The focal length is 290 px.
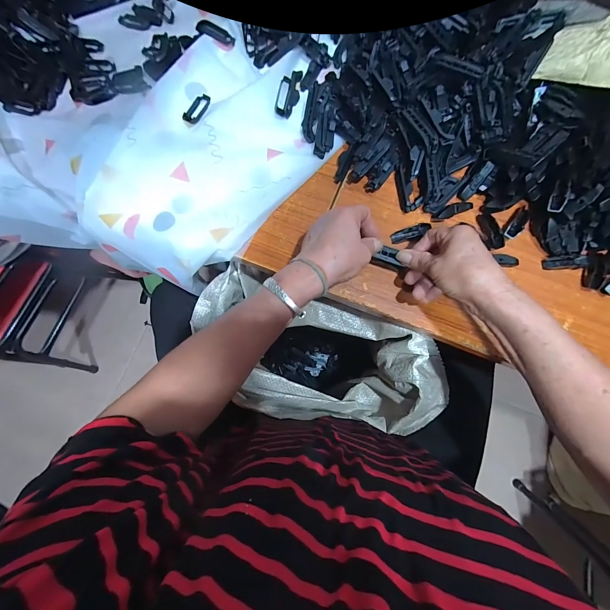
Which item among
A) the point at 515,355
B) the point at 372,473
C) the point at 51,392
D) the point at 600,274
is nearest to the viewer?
the point at 372,473

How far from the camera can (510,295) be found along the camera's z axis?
0.261m

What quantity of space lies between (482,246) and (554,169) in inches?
7.14

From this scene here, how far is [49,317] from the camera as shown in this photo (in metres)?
0.735

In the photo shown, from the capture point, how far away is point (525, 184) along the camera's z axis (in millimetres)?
361

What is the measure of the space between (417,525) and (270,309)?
0.200 meters

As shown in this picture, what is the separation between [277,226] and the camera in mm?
399

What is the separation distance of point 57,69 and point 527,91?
0.681 meters

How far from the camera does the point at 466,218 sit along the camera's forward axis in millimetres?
390

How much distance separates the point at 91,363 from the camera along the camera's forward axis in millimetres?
969

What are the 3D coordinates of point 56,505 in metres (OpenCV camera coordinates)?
(-0.141, 0.114, 0.162)

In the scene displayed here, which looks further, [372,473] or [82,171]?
[82,171]

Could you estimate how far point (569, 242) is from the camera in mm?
364

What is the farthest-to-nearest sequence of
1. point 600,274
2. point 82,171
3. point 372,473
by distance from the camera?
point 82,171
point 600,274
point 372,473

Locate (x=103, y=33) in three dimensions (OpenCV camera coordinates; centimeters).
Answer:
(-32.7, -44.1, 46.4)

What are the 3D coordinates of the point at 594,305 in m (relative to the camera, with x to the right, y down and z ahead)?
(0.367, 0.001, 0.362)

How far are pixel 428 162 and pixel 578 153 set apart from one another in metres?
0.178

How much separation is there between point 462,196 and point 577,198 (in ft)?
0.438

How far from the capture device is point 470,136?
382 millimetres

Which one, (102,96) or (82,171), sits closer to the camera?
(82,171)

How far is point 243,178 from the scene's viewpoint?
1.288ft

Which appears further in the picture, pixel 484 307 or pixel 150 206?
pixel 150 206

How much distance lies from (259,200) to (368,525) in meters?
0.366
